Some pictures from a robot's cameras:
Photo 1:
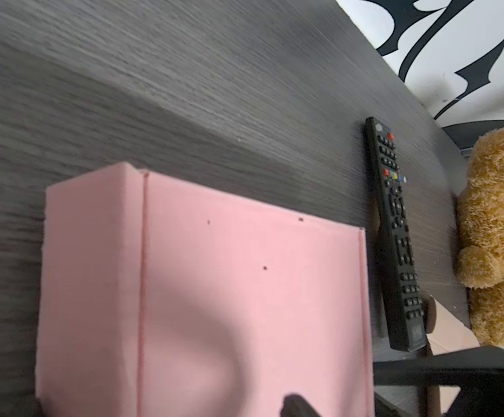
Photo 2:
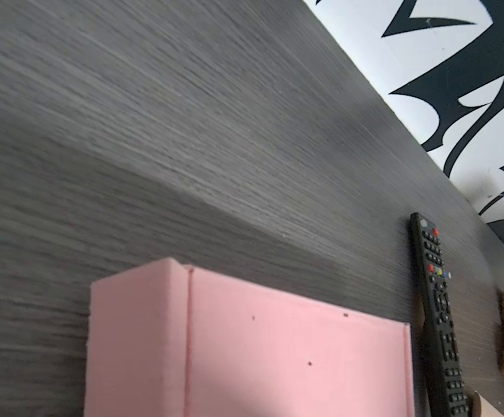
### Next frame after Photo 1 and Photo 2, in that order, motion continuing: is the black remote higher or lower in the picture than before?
Lower.

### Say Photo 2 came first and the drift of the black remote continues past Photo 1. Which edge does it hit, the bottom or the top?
The top.

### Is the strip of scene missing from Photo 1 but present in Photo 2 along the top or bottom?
Top.

